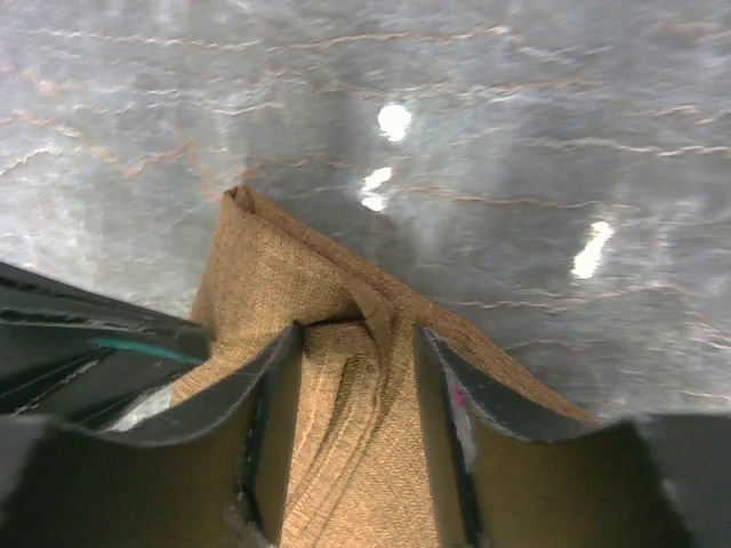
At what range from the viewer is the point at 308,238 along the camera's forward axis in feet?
0.537

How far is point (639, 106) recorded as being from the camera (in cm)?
11.9

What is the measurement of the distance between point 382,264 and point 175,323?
0.076m

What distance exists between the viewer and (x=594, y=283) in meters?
0.138

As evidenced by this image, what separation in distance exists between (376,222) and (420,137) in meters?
0.032

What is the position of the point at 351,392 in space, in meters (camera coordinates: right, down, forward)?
(-0.005, 0.043, 0.166)

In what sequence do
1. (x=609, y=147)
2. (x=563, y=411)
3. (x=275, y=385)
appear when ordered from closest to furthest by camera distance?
(x=275, y=385)
(x=609, y=147)
(x=563, y=411)

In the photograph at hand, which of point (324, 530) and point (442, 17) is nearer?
point (442, 17)

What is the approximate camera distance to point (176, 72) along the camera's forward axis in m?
0.168

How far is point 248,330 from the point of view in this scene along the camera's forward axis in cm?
16.5

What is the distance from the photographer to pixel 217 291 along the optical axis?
0.548 feet

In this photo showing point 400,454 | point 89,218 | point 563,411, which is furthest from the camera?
point 89,218

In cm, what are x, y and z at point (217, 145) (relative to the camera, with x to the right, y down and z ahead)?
(-5.6, -5.0, 17.1)

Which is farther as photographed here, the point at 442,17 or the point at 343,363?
the point at 343,363

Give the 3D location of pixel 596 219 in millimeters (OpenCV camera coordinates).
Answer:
(69, -16, 132)

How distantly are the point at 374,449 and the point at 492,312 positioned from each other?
0.235ft

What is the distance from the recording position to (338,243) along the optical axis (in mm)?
166

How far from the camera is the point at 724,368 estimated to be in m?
0.132

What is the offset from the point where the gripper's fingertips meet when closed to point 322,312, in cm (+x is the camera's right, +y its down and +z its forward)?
(-1.2, -0.8, 0.7)

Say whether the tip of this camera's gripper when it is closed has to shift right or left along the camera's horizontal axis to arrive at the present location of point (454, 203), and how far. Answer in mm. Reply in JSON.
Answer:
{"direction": "right", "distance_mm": 31}

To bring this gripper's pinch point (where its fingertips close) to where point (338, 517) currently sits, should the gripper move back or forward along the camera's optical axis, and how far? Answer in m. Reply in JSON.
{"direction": "forward", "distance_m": 0.041}

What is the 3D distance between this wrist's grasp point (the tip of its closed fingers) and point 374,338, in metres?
0.006

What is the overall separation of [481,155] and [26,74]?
201 mm

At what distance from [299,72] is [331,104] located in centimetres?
1.6

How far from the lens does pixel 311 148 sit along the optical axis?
158 millimetres

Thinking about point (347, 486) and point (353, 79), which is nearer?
point (353, 79)
